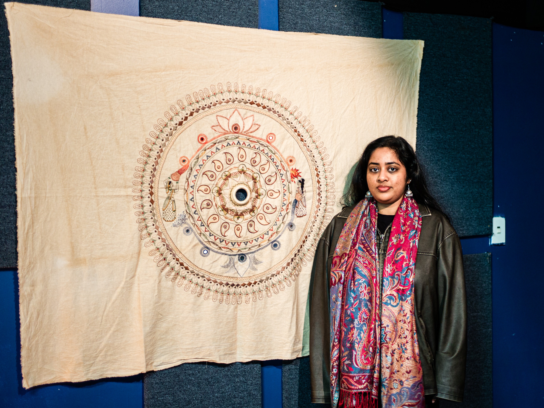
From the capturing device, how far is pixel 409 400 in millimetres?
1277

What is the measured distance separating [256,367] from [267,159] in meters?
0.88

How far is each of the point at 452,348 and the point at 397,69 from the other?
3.88 ft

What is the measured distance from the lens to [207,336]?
1503mm

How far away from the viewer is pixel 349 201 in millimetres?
1624

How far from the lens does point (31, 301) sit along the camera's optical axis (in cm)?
133

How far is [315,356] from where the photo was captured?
1.44 m

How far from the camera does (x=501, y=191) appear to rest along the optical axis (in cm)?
193

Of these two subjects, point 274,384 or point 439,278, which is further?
point 274,384

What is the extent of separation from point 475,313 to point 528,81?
4.05 ft

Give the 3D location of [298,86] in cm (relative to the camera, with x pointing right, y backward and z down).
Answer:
(11, -157, -50)

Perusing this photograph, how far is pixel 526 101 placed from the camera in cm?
196

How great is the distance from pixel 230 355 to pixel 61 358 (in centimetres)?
63

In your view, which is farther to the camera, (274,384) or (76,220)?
(274,384)

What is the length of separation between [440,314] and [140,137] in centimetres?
130

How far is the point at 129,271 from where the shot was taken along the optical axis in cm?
142

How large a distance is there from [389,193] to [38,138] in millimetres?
1293

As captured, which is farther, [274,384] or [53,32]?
[274,384]

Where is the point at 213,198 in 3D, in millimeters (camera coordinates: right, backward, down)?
(-233, -1498, -23)

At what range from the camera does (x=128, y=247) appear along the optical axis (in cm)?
141

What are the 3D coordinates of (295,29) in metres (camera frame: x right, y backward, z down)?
(0.10, -1.60, -0.75)
